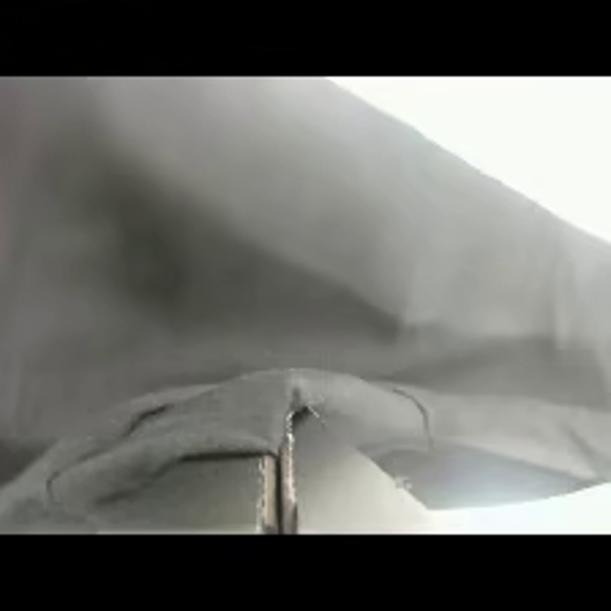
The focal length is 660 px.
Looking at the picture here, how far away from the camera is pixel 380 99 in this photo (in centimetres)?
30.6

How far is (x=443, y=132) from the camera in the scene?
13.42 inches

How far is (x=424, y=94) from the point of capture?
327 mm

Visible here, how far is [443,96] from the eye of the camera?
0.337 meters

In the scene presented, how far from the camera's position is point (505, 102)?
0.371 meters

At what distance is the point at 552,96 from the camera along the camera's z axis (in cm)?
39.9
